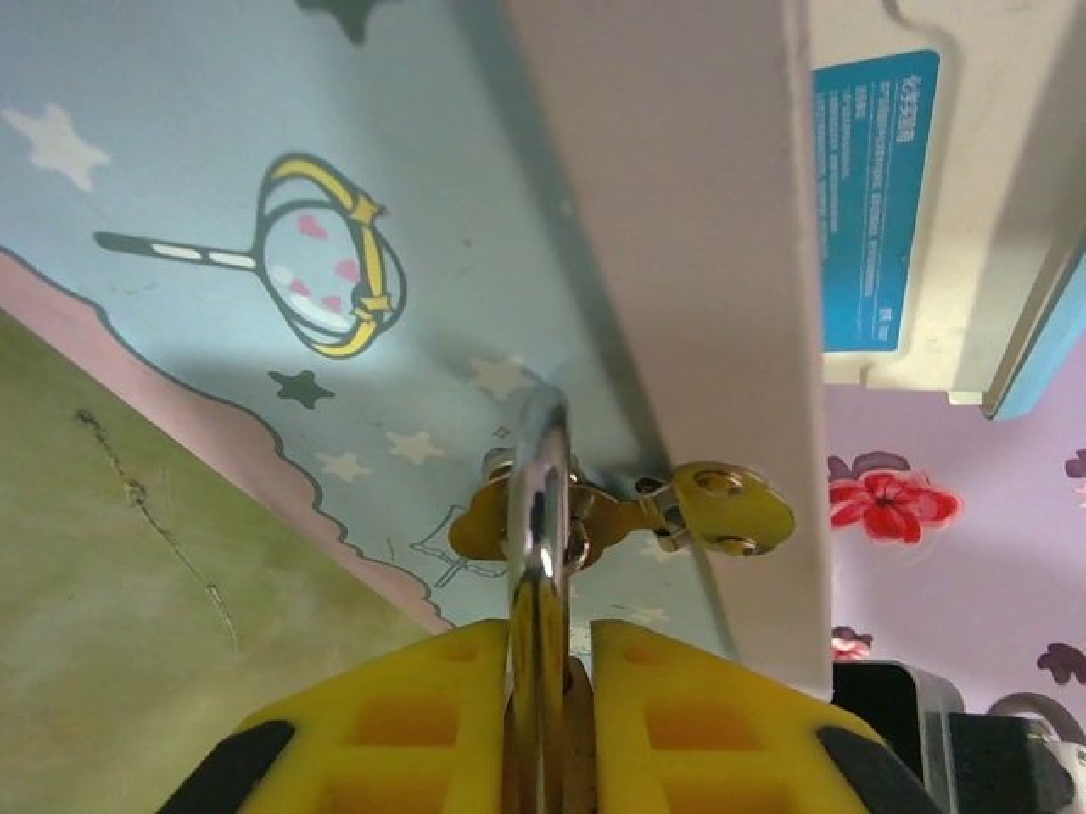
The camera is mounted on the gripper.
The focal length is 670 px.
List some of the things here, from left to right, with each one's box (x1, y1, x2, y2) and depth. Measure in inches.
- gold metal latch: [450, 449, 796, 570], 3.2 in
- black and silver object: [833, 661, 1086, 814], 6.0 in

